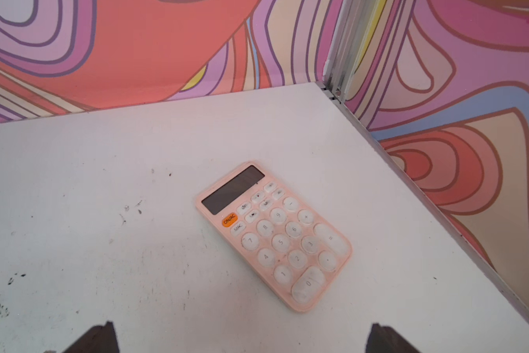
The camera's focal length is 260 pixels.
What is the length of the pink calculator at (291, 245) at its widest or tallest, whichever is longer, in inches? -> 5.8
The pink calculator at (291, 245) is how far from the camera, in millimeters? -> 249
